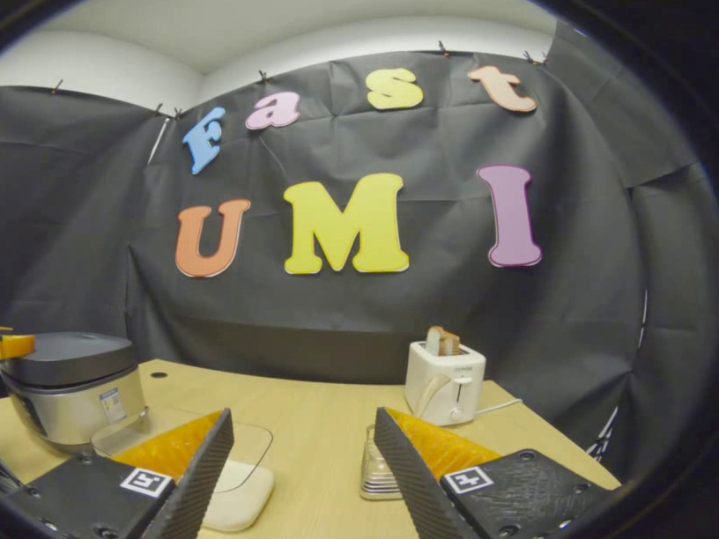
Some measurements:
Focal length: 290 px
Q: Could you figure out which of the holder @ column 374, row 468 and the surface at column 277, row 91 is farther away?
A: The surface at column 277, row 91 is deeper.
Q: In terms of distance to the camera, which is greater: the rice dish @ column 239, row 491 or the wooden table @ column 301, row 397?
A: That's the wooden table.
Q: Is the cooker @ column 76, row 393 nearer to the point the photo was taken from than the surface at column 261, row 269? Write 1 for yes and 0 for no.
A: 1
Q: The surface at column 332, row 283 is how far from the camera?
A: The camera is 30.6 inches from the surface at column 332, row 283.
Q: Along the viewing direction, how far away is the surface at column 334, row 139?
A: Estimated at 33.4 inches.
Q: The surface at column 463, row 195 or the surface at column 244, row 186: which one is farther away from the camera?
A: The surface at column 244, row 186 is the farther one.
